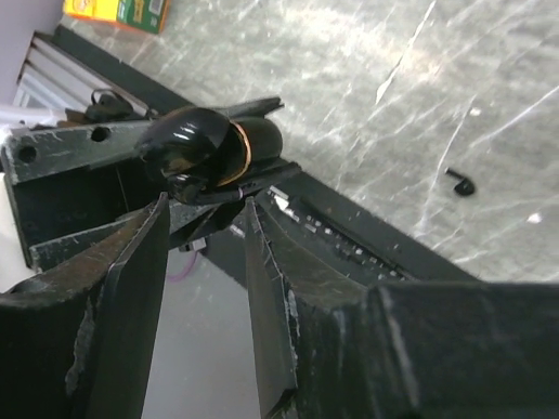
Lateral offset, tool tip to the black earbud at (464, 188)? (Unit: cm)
Right by 23 cm.

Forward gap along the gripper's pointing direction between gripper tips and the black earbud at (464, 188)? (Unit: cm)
15 cm.

